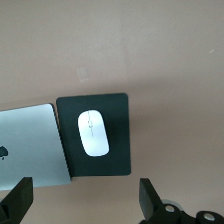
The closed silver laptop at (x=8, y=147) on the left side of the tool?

yes

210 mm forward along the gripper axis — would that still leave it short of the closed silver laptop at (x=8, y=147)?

yes

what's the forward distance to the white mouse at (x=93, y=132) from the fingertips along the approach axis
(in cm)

24.5 cm

